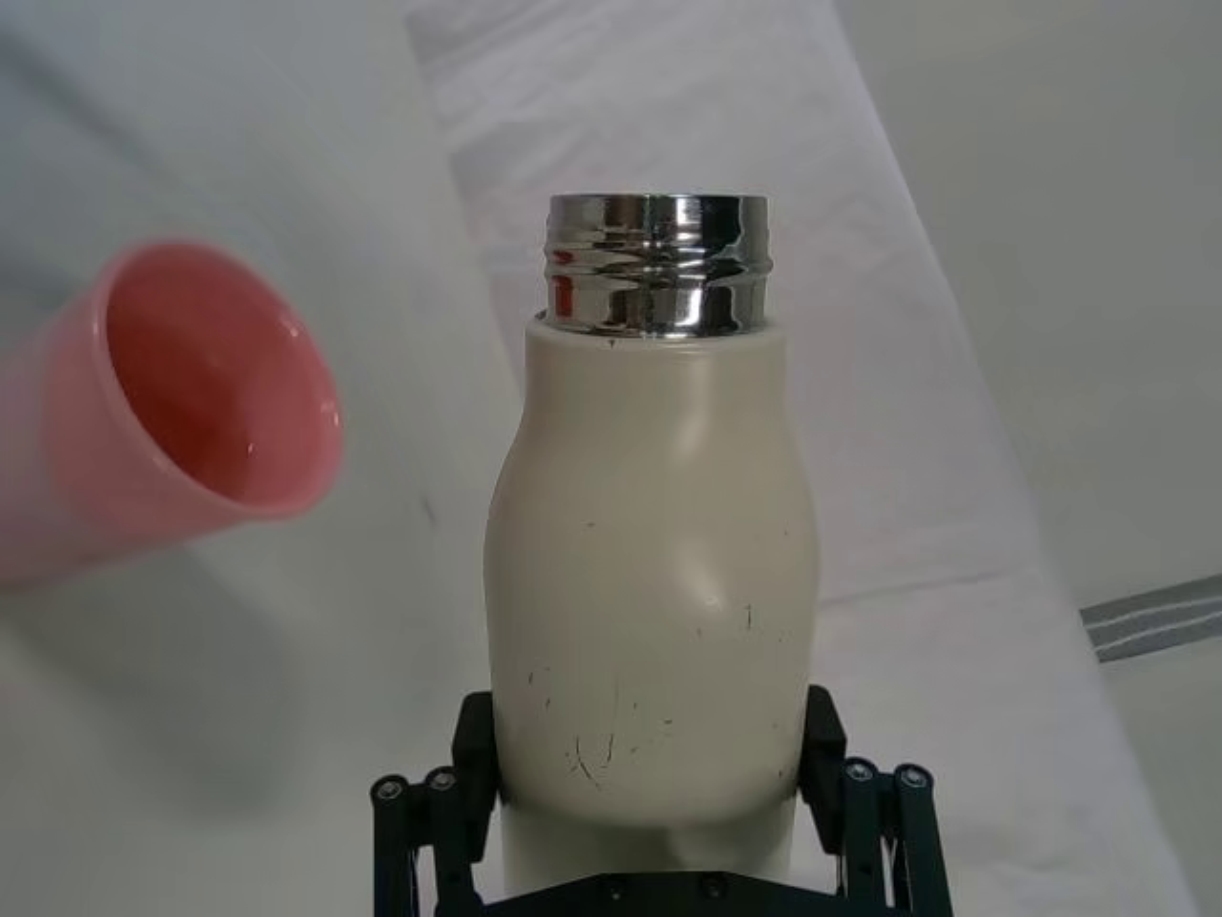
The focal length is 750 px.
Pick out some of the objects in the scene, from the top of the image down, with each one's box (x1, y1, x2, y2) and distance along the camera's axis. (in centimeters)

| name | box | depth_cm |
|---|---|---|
| white cloth | [409, 0, 1193, 917] | 51.0 |
| pink cup | [0, 243, 342, 583] | 19.5 |

